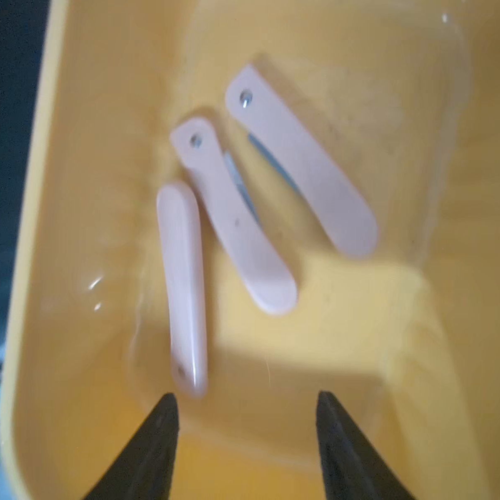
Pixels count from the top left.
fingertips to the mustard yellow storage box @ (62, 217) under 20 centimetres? yes
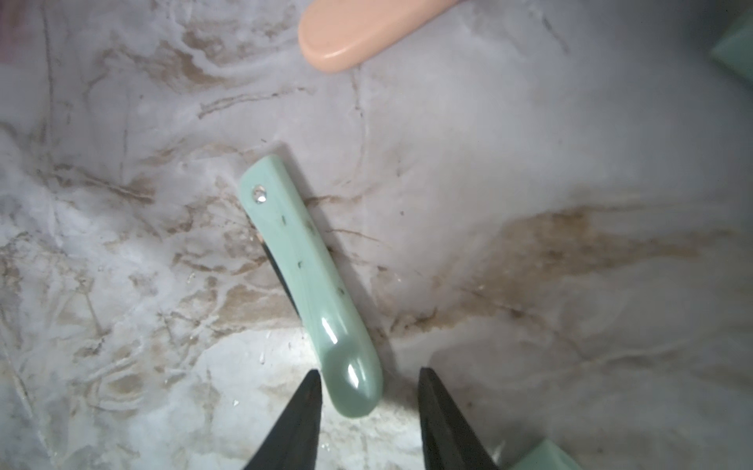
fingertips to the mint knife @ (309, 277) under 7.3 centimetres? yes
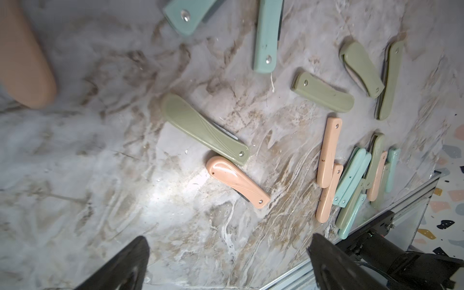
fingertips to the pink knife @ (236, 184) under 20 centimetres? yes
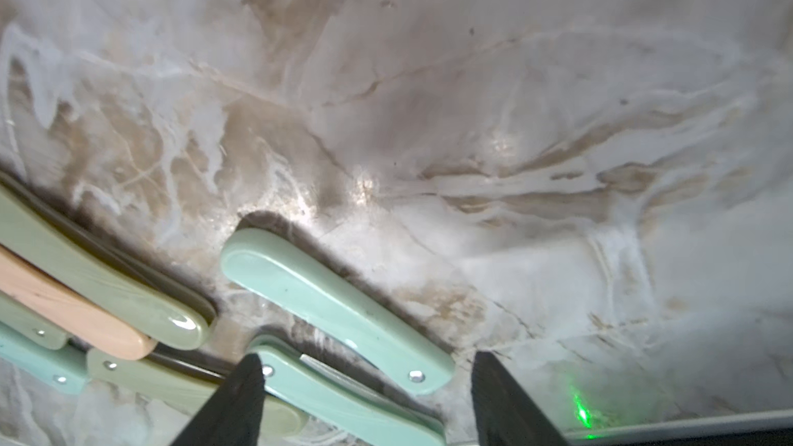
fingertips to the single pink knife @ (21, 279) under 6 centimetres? no
